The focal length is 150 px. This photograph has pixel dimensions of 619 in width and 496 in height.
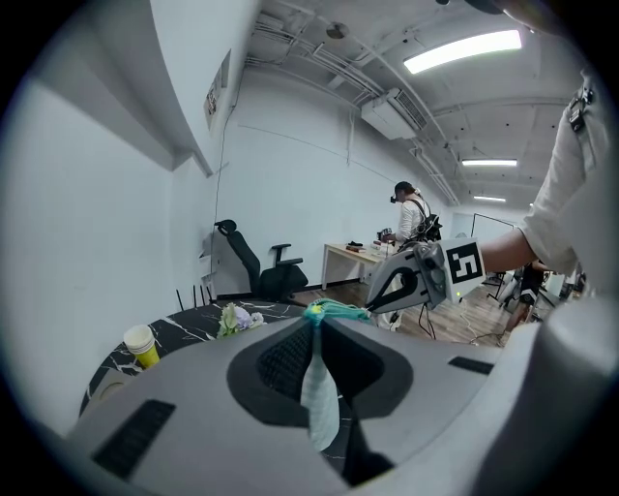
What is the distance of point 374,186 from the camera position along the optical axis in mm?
2464

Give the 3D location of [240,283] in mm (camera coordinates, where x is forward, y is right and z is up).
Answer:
(1666, -894, -450)

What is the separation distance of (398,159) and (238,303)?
375.3 centimetres

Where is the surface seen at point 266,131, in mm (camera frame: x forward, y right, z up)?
(1428, -552, 1379)

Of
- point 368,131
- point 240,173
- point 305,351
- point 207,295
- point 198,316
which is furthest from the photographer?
point 368,131

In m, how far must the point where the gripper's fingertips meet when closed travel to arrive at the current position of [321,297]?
2.085

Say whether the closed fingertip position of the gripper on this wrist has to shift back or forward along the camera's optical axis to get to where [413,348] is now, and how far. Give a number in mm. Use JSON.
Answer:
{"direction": "back", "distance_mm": 59}

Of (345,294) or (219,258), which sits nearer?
(219,258)

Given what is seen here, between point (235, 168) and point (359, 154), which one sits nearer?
point (235, 168)

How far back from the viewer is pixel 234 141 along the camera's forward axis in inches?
51.01

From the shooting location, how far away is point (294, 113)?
1.511 metres

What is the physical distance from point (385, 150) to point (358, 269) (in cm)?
244.3

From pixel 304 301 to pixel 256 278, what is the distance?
81.5cm

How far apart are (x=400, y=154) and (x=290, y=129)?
258.8 centimetres

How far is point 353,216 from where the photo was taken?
7.730ft

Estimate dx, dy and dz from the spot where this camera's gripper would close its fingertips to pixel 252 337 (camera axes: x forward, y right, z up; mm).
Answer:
(-41, -41, 4)

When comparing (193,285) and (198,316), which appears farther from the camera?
(193,285)

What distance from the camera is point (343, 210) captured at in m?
2.229

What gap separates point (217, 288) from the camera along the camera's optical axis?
1.525 metres

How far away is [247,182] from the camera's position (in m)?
1.480

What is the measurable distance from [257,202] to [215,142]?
2.517 feet

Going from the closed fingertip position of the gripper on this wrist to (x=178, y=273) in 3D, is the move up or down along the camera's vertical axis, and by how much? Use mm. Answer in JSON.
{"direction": "down", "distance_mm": 122}

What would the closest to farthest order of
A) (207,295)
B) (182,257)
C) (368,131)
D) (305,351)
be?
(305,351) → (182,257) → (207,295) → (368,131)

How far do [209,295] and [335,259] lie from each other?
5.936ft

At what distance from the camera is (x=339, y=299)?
81.69 inches

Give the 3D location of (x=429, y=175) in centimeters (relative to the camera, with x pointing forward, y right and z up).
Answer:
(323.3, 331.2, 201.6)

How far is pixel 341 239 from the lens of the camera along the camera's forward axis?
234.1 cm
